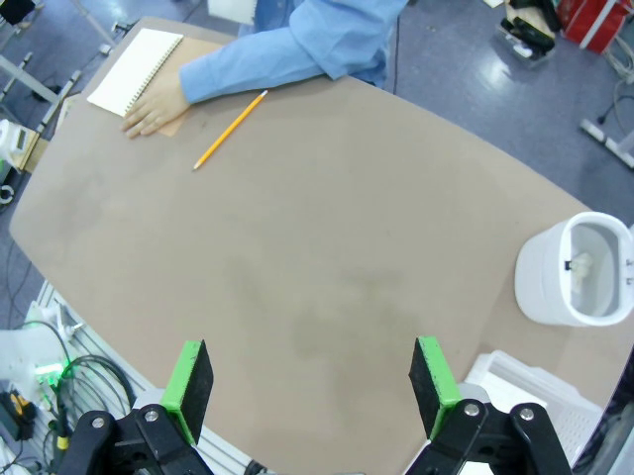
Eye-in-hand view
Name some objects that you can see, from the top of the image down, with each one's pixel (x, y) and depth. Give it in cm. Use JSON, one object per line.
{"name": "white spiral notebook", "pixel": [137, 66], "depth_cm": 62.4}
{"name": "white plastic bin", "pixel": [579, 271], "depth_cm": 42.9}
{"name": "white plastic basket", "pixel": [507, 381], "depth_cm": 44.1}

